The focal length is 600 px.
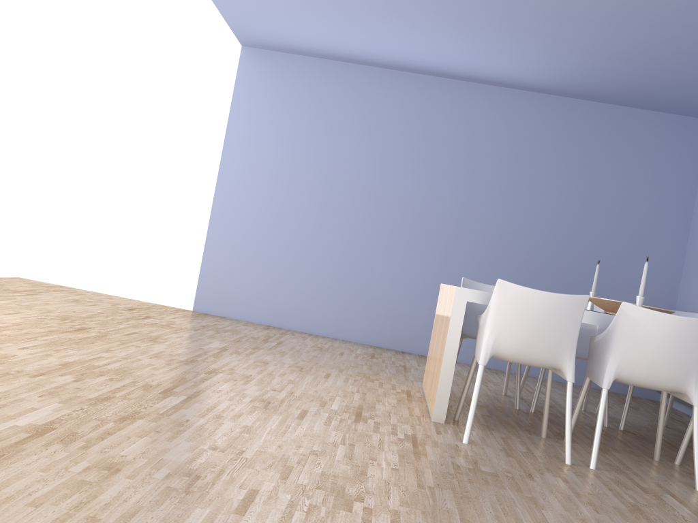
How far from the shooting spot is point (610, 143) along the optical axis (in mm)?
5770

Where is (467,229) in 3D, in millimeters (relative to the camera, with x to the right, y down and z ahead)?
(1144, -313, 5850)

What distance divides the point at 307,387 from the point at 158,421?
122 cm

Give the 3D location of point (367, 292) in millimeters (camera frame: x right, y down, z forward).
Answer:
(177, 303, 5908)

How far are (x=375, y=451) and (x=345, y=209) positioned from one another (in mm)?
3723

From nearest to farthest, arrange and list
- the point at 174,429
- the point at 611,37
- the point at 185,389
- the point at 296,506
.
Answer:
the point at 296,506 → the point at 174,429 → the point at 185,389 → the point at 611,37

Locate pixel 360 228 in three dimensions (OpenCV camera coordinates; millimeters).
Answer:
(117, -324, 5924)

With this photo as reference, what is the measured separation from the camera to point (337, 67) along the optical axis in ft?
19.6

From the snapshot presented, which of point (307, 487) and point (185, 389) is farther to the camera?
point (185, 389)

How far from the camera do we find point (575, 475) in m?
2.63

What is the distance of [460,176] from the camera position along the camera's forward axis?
5.86 m

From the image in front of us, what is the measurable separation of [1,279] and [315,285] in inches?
117

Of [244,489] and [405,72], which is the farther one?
[405,72]

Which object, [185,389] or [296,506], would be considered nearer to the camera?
[296,506]

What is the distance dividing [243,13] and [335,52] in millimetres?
965

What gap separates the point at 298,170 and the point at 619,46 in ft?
9.85

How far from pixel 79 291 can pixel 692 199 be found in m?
5.96

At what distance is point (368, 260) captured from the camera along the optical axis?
591cm

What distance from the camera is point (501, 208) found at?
5831 mm

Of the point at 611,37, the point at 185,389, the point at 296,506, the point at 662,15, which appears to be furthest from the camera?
the point at 611,37

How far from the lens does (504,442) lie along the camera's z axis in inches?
118

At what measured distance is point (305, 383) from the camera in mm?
3543

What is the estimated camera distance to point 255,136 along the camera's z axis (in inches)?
237
